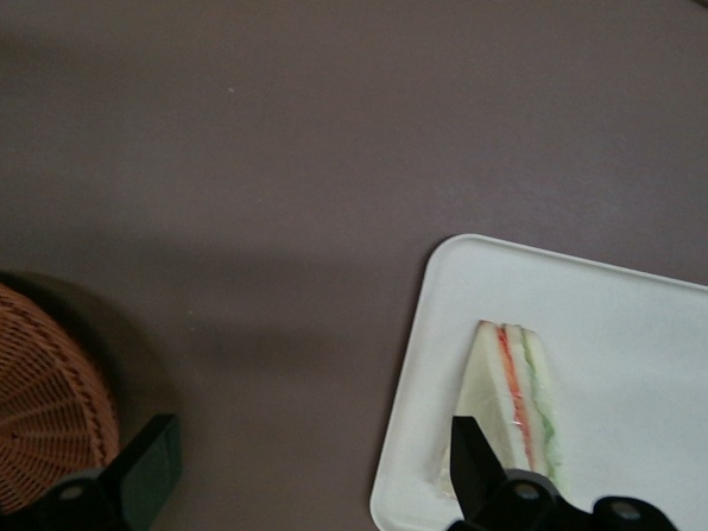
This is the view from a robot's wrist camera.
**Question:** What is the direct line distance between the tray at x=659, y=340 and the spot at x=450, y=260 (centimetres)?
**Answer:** 18.3 cm

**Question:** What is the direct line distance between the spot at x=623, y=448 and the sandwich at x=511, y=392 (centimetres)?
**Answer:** 11.7 cm

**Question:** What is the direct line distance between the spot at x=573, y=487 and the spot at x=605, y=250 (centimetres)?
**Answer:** 20.1 cm

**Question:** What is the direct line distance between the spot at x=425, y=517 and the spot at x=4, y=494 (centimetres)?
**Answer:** 35.5 cm

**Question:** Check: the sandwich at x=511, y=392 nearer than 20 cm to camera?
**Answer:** no

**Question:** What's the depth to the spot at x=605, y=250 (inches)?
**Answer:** 14.4 in

